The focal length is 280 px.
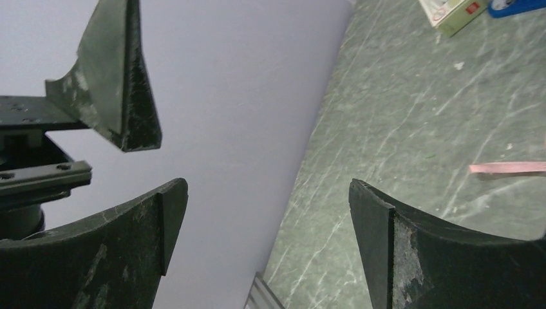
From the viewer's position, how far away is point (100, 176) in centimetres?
49.7

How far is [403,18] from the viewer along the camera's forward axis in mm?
496

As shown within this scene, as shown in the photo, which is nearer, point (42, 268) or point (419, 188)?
point (42, 268)

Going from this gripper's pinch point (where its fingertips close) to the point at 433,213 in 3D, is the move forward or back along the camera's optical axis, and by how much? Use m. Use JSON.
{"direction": "forward", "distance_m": 0.174}

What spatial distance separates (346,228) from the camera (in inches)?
17.44

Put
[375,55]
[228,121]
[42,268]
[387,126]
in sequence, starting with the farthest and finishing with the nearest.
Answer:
1. [228,121]
2. [375,55]
3. [387,126]
4. [42,268]

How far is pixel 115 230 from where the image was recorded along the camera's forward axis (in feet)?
0.283

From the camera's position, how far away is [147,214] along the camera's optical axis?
107 mm

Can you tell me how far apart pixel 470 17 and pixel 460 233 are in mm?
404

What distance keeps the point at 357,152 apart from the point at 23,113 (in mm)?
431

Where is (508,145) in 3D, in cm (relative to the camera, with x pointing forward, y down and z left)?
(27.9, -0.8, -23.2)

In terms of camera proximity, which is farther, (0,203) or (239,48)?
(239,48)

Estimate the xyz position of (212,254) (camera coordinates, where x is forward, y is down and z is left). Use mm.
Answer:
(588, 214, 138)

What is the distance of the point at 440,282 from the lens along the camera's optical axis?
66 mm

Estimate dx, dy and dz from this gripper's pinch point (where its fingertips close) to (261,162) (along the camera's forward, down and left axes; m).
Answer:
(0.475, 0.002, 0.031)

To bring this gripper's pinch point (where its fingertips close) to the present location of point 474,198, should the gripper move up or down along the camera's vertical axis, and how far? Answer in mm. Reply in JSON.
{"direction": "down", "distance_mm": 29}

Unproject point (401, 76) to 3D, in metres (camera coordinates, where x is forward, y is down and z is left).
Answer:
(0.451, -0.124, -0.200)

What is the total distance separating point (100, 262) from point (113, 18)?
10.1cm

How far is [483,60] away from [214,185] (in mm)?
489

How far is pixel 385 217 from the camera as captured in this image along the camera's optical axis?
9.9 centimetres

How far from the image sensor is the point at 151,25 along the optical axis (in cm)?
52.4

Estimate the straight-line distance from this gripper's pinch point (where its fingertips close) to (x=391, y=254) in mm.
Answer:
72

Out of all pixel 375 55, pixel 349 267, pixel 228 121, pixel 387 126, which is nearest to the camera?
pixel 349 267

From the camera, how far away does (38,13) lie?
1.487 ft

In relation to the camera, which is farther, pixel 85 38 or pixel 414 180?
pixel 414 180

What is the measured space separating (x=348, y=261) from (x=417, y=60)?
0.325 m

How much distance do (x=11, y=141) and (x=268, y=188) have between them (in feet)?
1.675
